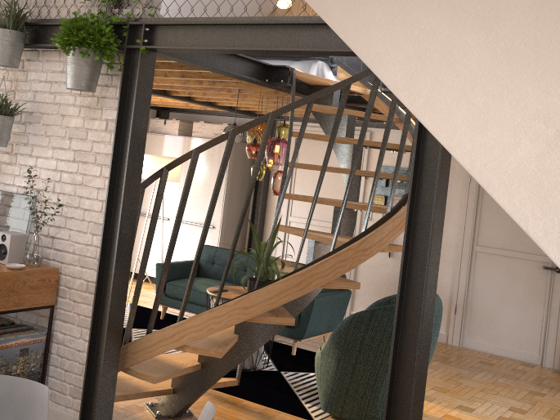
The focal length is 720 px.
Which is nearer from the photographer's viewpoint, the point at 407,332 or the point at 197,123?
the point at 407,332

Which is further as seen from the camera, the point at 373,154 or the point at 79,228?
the point at 373,154

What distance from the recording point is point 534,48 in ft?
4.17

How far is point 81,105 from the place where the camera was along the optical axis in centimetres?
461

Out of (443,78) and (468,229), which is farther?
(468,229)

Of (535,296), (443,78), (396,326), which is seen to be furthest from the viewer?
(535,296)

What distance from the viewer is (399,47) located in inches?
55.6

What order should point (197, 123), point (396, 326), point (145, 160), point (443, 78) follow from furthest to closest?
point (197, 123) > point (145, 160) > point (396, 326) > point (443, 78)

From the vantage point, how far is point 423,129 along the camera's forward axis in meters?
3.32

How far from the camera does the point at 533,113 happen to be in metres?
1.27

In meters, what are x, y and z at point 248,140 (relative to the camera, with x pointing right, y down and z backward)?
(-0.29, -0.63, -6.61)

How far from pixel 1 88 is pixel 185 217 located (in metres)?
4.63

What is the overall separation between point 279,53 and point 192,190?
5.81 meters

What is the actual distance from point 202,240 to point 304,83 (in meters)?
2.07

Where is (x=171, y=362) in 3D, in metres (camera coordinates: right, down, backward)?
(-0.69, 0.97, -4.76)

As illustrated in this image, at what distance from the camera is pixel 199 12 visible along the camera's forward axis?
347 inches

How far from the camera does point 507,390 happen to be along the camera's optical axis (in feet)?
21.4

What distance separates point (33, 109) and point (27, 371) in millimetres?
1677

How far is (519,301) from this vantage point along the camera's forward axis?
7.75 meters

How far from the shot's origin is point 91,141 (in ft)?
15.0

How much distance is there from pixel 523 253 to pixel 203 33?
16.4ft

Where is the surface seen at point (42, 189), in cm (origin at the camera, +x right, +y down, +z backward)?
(-155, -14, -479)

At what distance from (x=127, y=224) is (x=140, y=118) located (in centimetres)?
63
